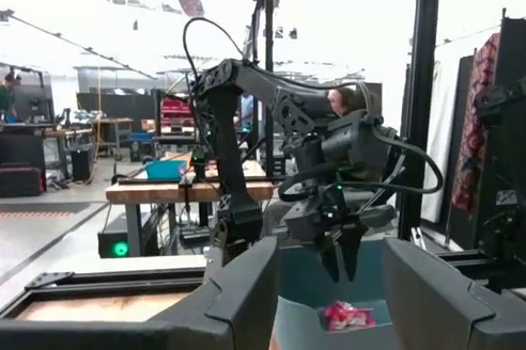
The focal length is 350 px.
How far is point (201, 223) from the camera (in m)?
2.95
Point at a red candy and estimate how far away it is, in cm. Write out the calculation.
Location: (347, 314)
Edges: (325, 317), (369, 312)
Size in pixels = √((369 - 325)² + (317 - 312)²) = 44 px
Real size ≈ 7.4 cm
Distance = focal length × real size / size in pixels = 350 × 7.4 / 44 = 58.9 cm
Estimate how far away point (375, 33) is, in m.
4.38
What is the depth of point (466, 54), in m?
3.05
